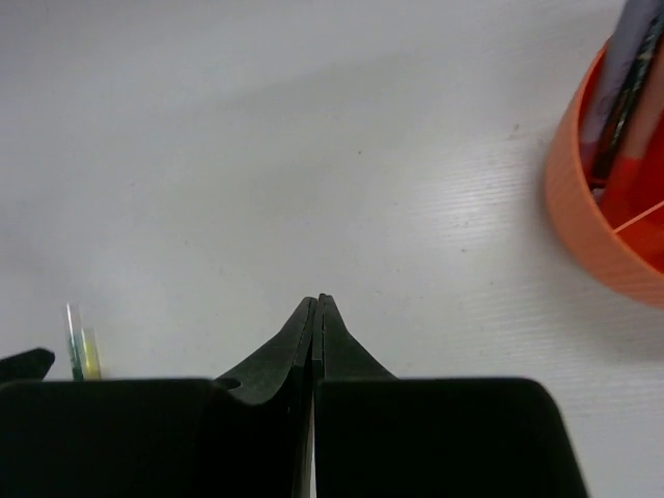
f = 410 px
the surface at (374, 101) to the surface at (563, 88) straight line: 0.127 m
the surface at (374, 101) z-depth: 0.303 m
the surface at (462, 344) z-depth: 0.267 m
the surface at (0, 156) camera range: 0.413 m
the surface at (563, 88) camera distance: 0.266 m
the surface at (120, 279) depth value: 0.351 m
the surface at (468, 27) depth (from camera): 0.289 m
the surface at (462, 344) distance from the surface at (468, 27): 0.222 m
